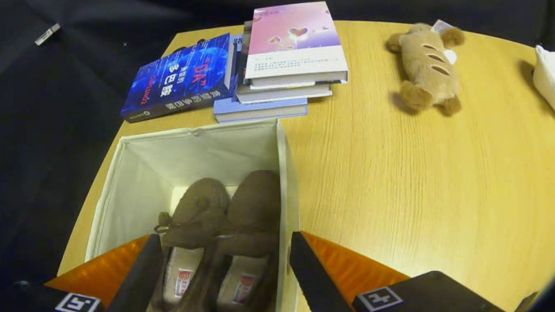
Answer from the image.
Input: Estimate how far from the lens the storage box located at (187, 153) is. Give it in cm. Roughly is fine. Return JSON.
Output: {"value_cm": 32}
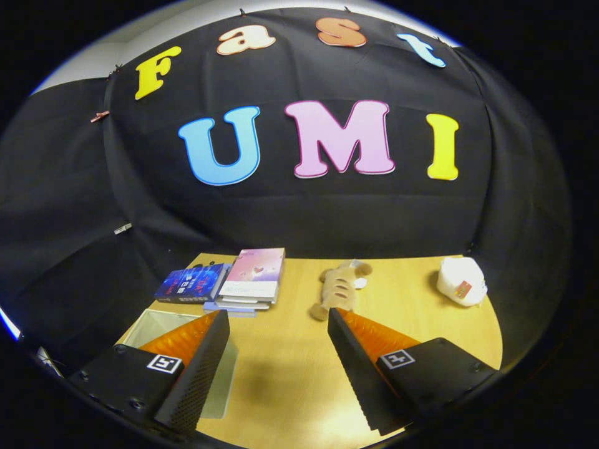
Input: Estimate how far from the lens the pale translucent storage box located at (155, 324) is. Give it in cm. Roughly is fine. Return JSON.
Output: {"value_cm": 35}
